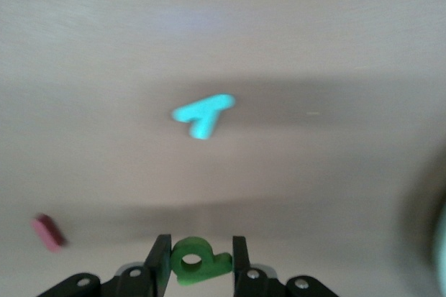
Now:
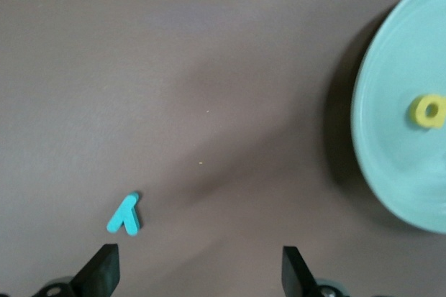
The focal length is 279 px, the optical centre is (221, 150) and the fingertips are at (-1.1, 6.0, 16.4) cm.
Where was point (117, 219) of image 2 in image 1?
[191, 111]
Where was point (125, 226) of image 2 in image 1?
[197, 124]
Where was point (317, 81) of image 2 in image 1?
out of view
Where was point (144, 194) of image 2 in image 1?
[238, 104]
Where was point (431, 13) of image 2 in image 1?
out of view
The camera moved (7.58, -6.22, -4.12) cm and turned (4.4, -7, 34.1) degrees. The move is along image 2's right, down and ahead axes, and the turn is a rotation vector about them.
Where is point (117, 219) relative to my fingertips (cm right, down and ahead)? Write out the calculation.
Match in image 1: (191, 111)
Lens distortion: small
Corrected for the turn = (191, 111) rotated by (-4.4, 7, -34.1) degrees = (213, 145)
Shift in x = 213 - 117 = 96 px
Pixels from centre = 213 - 221 = -8 px
Depth = (focal length × move right - pixels from centre × move ahead) / shift = (279 × 7.58 - (-8) × (-4.12)) / 96 = (2114.82 - 32.96) / 96 = 2081.86 / 96 = 21.7 cm
Right of the camera = (x - centre x) × depth / focal length = (117 - 221) × 21.7 / 279 = -8.1 cm
Down from the camera = (y - centre y) × depth / focal length = (219 - 150) × 21.7 / 279 = 5.4 cm
From the fingertips = (right, down, depth) - fingertips = (-8.1, 5.4, 21.7) - (-1.1, 6.0, 16.4) = (-7.0, -0.6, 5.3) cm
If I closed now, would that point be between the fingertips? no
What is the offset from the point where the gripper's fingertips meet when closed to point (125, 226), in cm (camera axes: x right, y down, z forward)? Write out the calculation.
Match in image 1: (197, 124)
Lens distortion: small
Corrected for the turn = (197, 124) rotated by (-4.4, 7, -34.1) degrees = (225, 152)
Shift in x = 225 - 125 = 100 px
Pixels from centre = 225 - 221 = 4 px
Depth = (focal length × move right - pixels from centre × move ahead) / shift = (279 × 7.58 - 4 × (-4.12)) / 100 = (2114.82 - (-16.48)) / 100 = 2131.3 / 100 = 21.3 cm
Right of the camera = (x - centre x) × depth / focal length = (125 - 221) × 21.3 / 279 = -7.3 cm
Down from the camera = (y - centre y) × depth / focal length = (226 - 150) × 21.3 / 279 = 5.8 cm
From the fingertips = (right, down, depth) - fingertips = (-7.3, 5.8, 21.3) - (-1.1, 6.0, 16.4) = (-6.2, -0.2, 4.9) cm
If I closed now, would that point be between the fingertips? no
